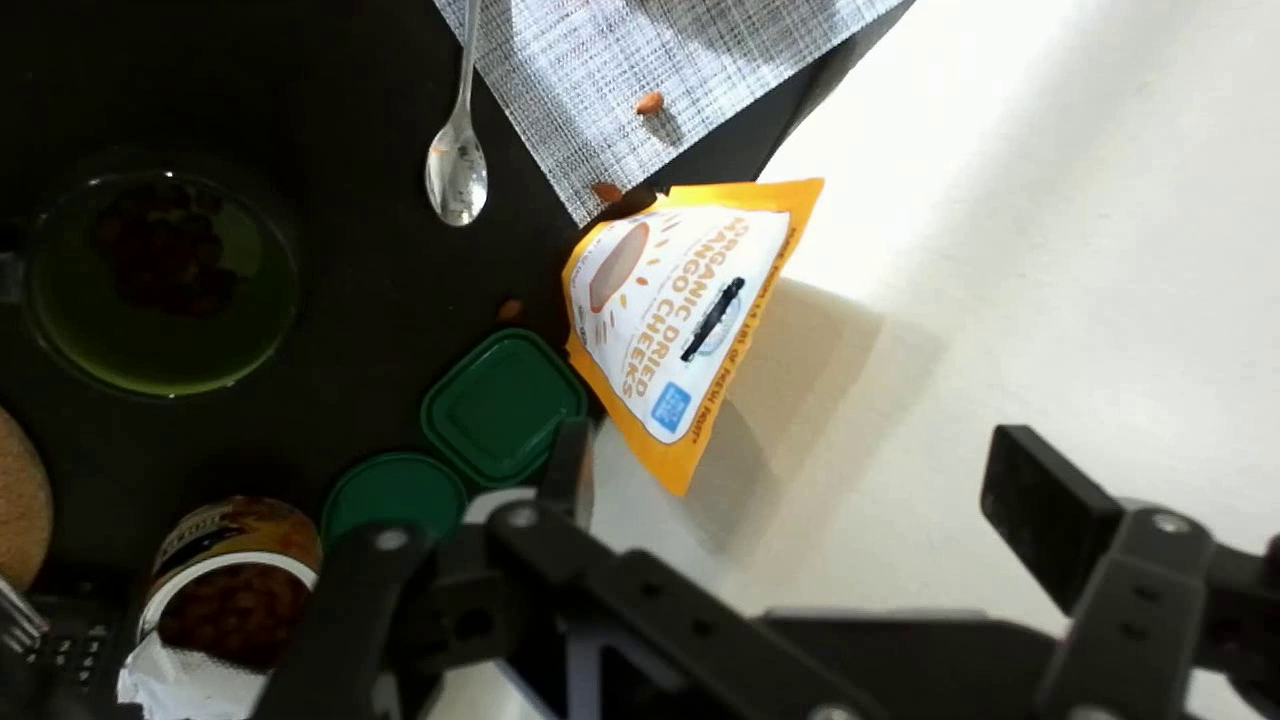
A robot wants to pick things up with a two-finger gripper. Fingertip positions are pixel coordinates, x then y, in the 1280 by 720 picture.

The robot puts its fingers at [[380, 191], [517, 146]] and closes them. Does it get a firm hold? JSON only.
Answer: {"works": true}

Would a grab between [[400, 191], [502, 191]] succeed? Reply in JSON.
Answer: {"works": true}

